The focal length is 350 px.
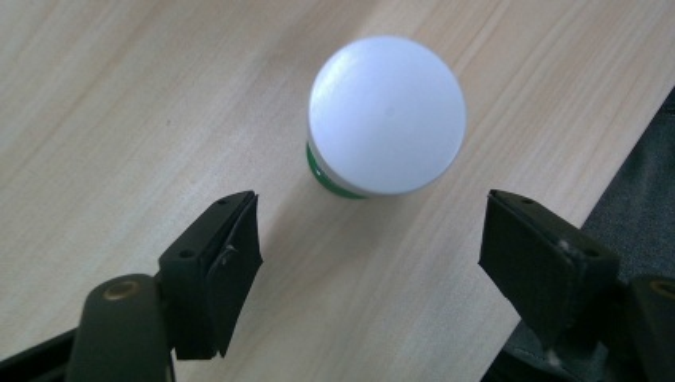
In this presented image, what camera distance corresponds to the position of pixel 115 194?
12.8 centimetres

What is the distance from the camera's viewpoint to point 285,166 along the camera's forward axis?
0.137 meters

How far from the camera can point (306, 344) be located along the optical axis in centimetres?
13.6

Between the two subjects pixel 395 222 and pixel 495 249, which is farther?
pixel 395 222

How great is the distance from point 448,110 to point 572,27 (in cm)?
11.4

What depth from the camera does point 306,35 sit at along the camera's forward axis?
0.456 ft

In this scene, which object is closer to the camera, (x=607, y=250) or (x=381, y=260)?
(x=607, y=250)

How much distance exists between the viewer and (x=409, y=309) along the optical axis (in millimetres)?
141

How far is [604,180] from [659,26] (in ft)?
0.253

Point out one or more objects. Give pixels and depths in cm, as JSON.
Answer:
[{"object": "jar", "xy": [386, 115], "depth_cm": 8.5}]

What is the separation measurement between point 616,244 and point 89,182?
0.284 m

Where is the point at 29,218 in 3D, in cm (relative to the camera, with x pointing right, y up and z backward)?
(-11.2, -1.0, -12.5)

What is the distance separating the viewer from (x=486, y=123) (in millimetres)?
147

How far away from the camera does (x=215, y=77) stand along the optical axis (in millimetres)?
134

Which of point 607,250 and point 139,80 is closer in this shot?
point 607,250

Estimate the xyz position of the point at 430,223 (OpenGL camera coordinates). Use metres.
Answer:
(0.038, -0.013, -0.143)

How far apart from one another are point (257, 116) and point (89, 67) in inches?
2.53

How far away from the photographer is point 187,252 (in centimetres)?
6.7
